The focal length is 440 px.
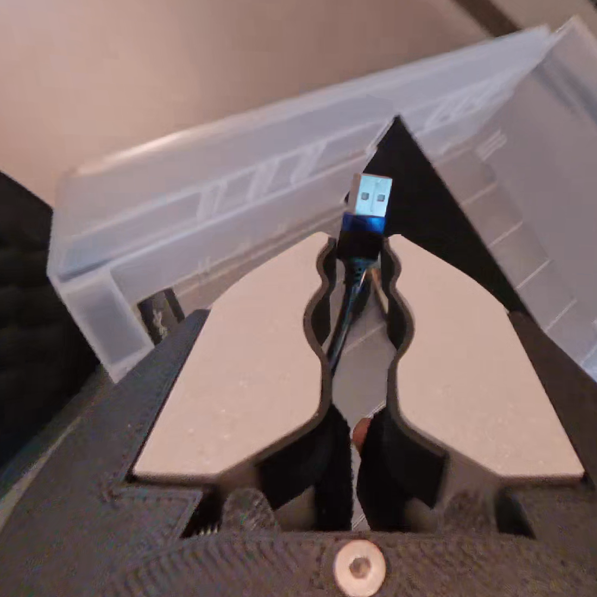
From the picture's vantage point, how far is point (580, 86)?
0.769 feet

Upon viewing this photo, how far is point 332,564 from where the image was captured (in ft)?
0.174

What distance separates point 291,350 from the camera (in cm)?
8.7

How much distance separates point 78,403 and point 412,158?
0.177 meters

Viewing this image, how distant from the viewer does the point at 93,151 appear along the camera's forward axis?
0.750 feet

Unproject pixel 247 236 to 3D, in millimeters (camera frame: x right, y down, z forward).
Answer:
(-23, -32, 220)

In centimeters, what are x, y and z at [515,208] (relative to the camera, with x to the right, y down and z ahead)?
(16.5, -6.9, 30.2)

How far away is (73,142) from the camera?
0.745 feet

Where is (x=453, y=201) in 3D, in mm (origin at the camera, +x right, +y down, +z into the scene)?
(71, -45, 184)

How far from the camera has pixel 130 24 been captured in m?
0.254

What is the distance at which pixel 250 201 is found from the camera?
0.616 feet

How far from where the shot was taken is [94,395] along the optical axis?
0.201m

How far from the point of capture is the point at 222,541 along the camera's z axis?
0.185 ft
